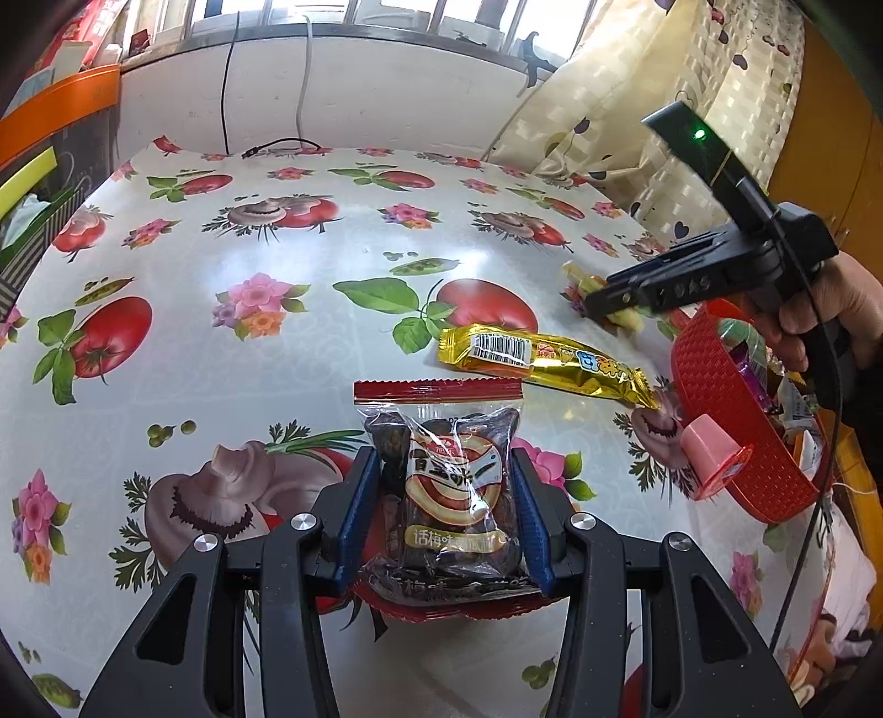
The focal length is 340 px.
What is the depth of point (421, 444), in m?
0.111
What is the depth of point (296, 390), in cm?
14.2
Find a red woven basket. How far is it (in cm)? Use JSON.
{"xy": [718, 409], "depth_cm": 16.6}
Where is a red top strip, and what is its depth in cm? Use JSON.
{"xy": [438, 392], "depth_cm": 12.8}
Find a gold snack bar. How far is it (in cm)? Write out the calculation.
Pixel: (544, 362)
Edge pixels: (544, 387), (554, 335)
Apparent span = √((554 − 544)² + (387 − 335)²) = 53 px
True span ≈ 2.8 cm
Depth = focal length × true span / apparent span = 340 × 2.8 / 53 = 18.0 cm
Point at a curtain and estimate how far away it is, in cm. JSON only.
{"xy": [635, 127], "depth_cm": 47.5}
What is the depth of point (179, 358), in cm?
13.4
